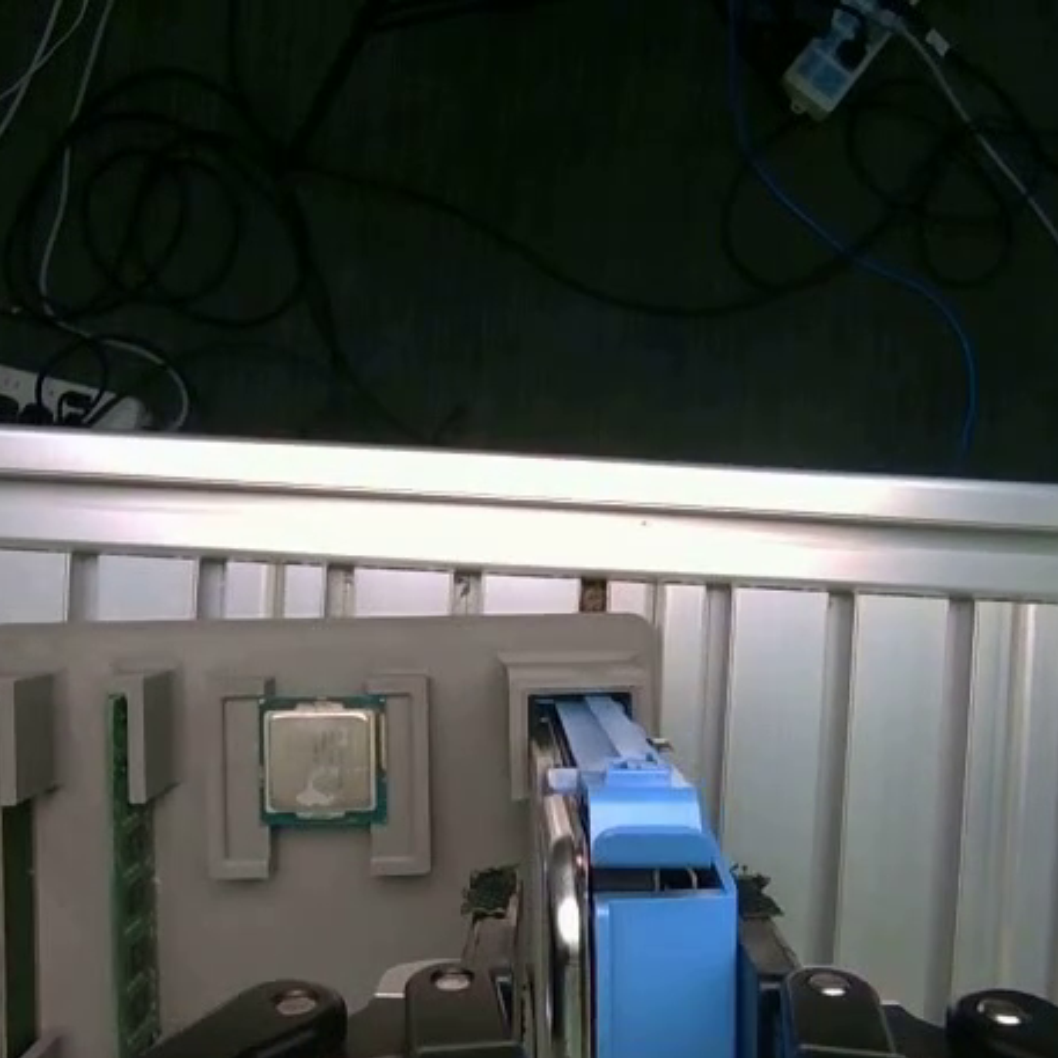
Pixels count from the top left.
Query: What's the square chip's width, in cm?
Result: 3.5 centimeters, roughly.
